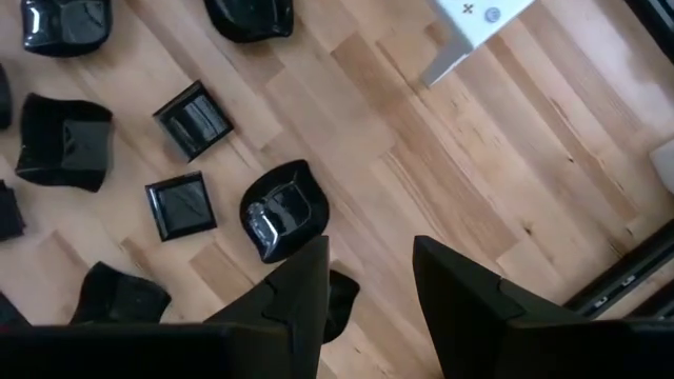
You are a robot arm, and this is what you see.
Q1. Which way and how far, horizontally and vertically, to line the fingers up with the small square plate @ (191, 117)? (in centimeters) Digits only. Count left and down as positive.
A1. (+17.2, -0.1)

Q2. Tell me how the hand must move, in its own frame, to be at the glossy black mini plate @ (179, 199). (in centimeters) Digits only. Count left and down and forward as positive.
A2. (+18.8, +8.3, +24.4)

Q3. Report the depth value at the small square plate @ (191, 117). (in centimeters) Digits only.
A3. 36.0

